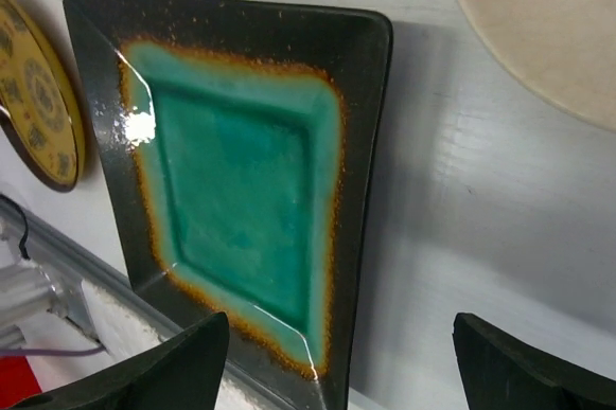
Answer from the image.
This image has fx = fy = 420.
Identify whether the yellow plate at pixel <36, 92> is left or right of the gripper in the image. Left
how far ahead of the gripper tips is the yellow plate at pixel <36, 92> along its axis
No need to be exact. 10 inches
